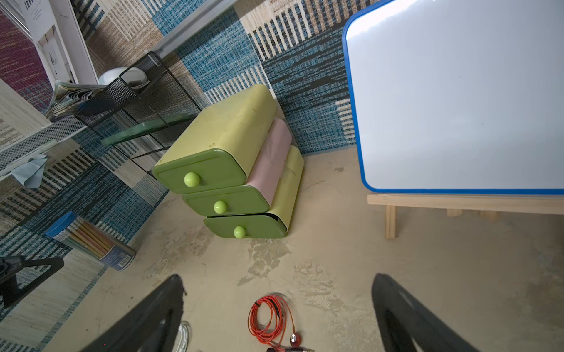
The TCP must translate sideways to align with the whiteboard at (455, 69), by 17 cm right.
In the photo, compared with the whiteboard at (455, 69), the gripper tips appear lower.
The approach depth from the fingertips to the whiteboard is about 16 cm.
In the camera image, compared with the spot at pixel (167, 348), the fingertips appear higher.
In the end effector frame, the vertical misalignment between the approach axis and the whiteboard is 9 cm up.
